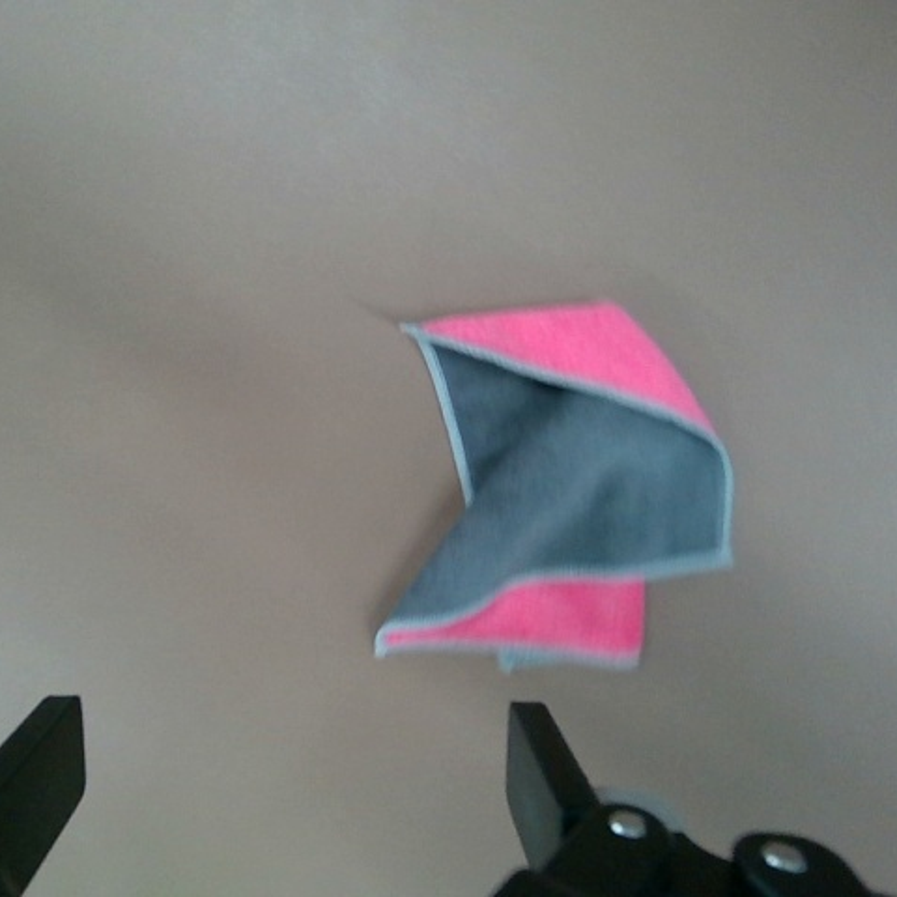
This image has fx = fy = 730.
Operator: From fingertips to the towel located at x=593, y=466, what's the distance (cm)?
Robot: From the end effector fingertips to the towel it is 25.5 centimeters.
